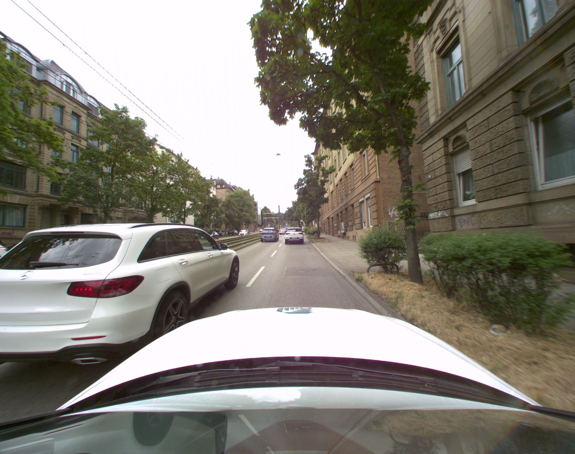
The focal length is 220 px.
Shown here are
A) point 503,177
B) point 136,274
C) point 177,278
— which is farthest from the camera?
point 503,177

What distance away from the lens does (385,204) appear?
12940mm

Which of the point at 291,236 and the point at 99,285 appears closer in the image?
the point at 99,285

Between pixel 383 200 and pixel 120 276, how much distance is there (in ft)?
41.6

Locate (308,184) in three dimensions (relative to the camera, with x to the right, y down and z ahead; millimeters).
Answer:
(1590, -3776, 19824)

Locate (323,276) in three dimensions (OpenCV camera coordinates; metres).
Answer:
(1.01, 1.57, 6.70)

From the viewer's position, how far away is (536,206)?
4740mm

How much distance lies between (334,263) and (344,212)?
1353 cm

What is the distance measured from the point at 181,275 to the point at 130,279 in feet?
2.98

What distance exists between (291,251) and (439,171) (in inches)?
346

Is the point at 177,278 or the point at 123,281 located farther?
the point at 177,278

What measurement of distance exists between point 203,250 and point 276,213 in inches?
2744

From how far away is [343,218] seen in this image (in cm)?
2241

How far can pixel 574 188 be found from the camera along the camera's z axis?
13.3ft

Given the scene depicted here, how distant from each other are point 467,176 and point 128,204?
29.8 meters

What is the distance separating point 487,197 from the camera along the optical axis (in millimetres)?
5781

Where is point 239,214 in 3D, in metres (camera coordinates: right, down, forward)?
(-15.23, -3.19, 62.50)

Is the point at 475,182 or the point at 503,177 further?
the point at 475,182

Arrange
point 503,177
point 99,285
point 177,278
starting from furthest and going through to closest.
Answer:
point 503,177 → point 177,278 → point 99,285

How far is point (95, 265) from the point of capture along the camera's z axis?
1.91 meters

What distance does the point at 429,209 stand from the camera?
27.2ft

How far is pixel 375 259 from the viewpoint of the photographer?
6139 mm

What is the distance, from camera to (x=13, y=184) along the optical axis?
72.1 ft
